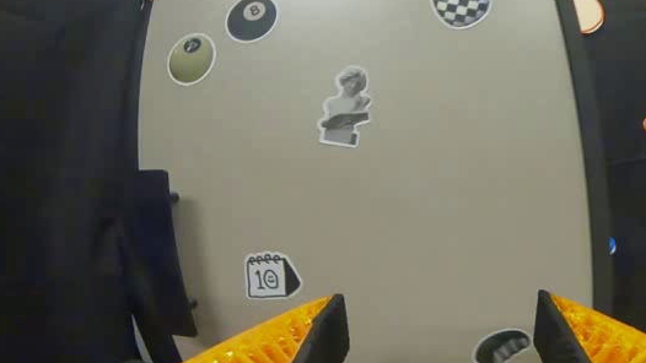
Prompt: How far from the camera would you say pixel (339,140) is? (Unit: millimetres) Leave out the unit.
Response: 286

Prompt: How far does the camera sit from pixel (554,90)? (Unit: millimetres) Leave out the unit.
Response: 239

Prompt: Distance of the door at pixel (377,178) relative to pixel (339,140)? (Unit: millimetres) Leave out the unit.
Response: 42

